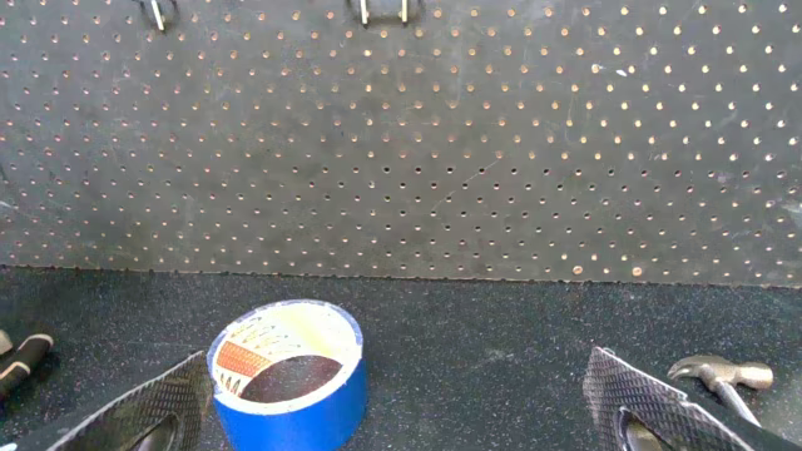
Is the pixel column number of the hammer at x=719, y=373 higher than that of the image's centre column?

yes

If a spotlight sweeping sideways lit the hammer at x=719, y=373 first and then the blue tape roll at x=288, y=371, which way was it moving, right or left?

left

